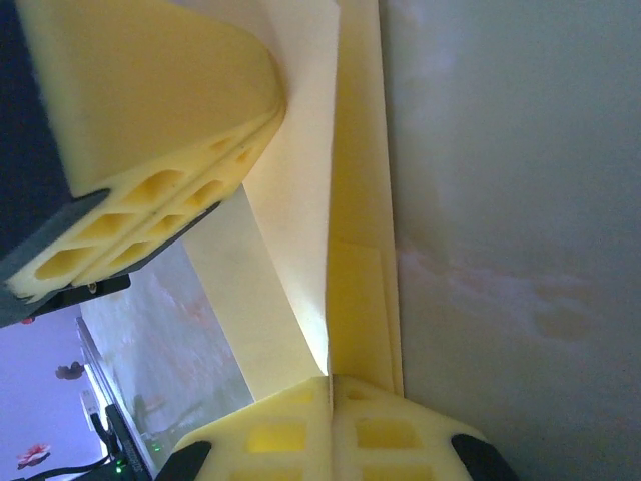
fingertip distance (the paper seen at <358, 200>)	5 centimeters
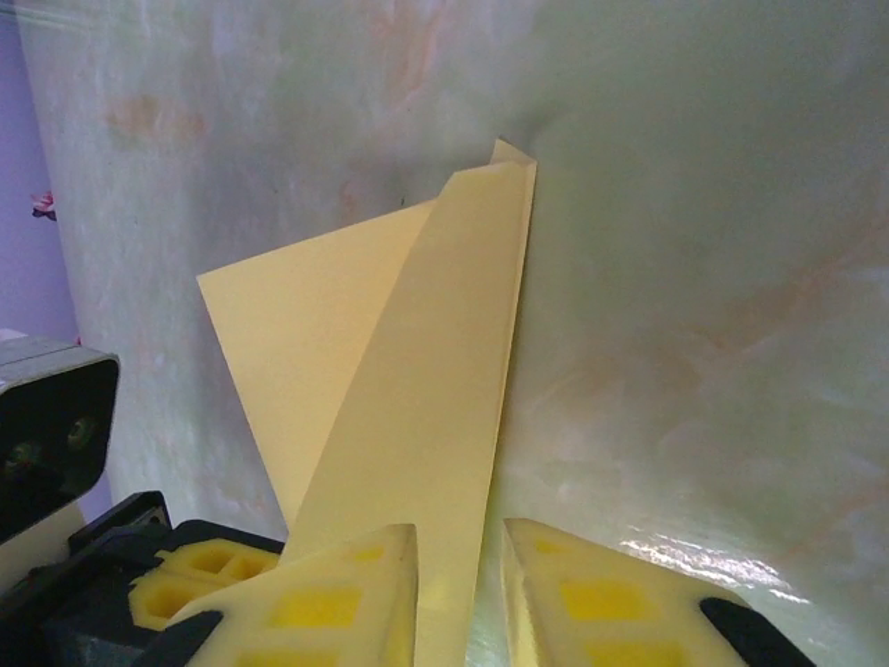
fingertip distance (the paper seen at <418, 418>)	5 centimeters
